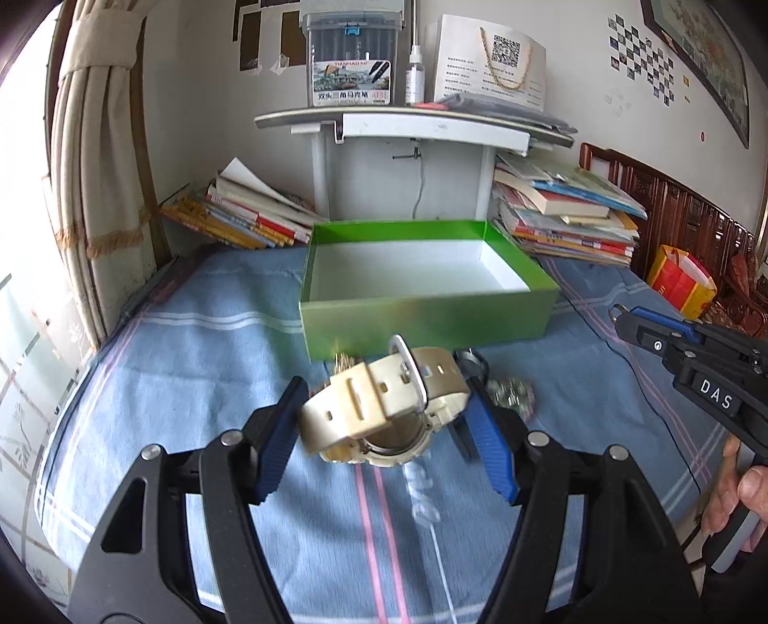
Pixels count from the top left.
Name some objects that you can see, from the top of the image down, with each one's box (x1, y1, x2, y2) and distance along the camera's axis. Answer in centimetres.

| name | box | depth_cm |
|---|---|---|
| book | [505, 150, 648, 220] | 40.4 |
| book | [497, 150, 552, 181] | 43.9 |
| book | [220, 157, 309, 212] | 39.5 |
| book | [494, 168, 609, 217] | 40.8 |
| book | [216, 176, 326, 228] | 43.3 |
| book | [205, 184, 311, 242] | 49.3 |
| book | [199, 194, 293, 247] | 49.6 |
| book | [159, 197, 267, 250] | 43.6 |
| book | [497, 203, 636, 247] | 45.2 |
| book | [205, 205, 278, 248] | 45.2 |
| book | [500, 208, 634, 257] | 51.0 |
| book | [560, 210, 639, 239] | 44.5 |
| green box | [300, 221, 558, 360] | 41.5 |
| book | [513, 237, 631, 268] | 49.2 |

